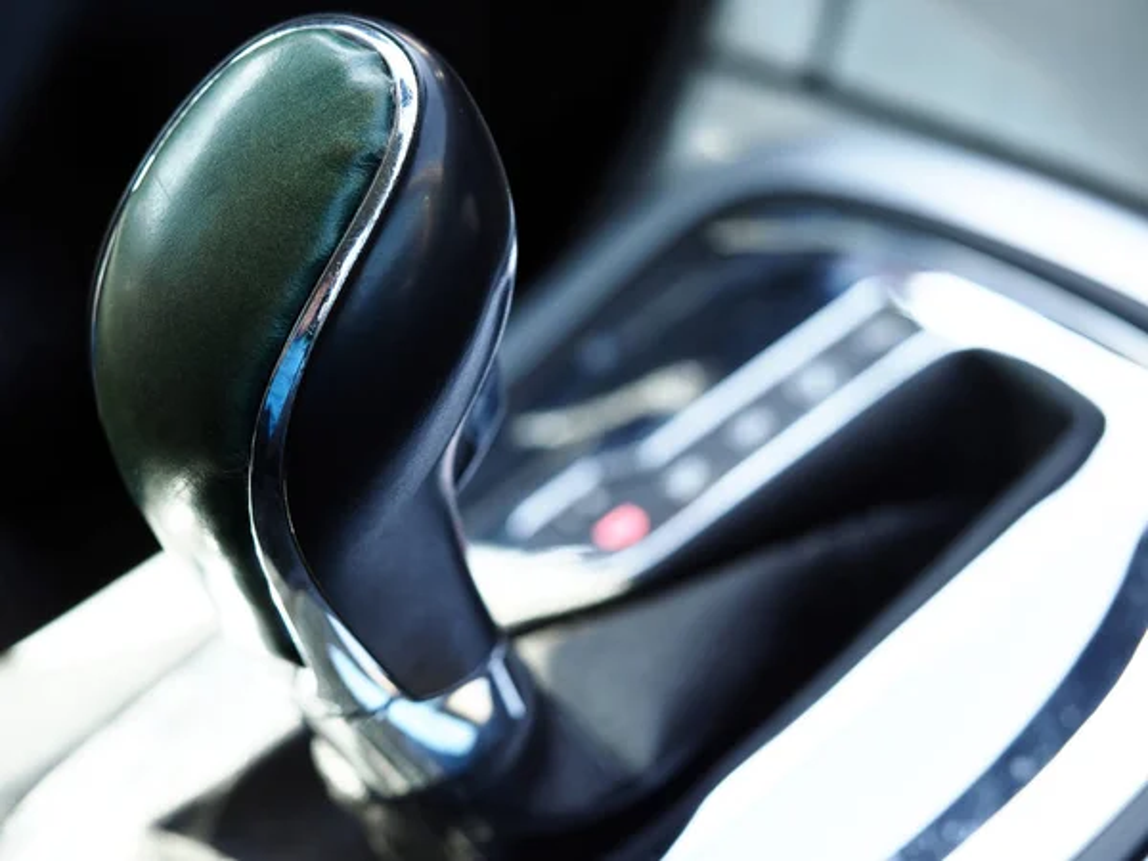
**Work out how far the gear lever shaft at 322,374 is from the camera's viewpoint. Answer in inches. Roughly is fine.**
Somewhere near 13 in.

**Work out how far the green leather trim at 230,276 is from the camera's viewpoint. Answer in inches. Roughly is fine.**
Somewhere near 13 in.

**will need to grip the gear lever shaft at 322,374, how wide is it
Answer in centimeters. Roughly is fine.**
I'd put it at 6 cm.

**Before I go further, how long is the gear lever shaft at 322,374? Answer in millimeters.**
115 mm end to end.

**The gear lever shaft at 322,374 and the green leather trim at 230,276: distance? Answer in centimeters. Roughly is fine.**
About 2 cm, straight-line.

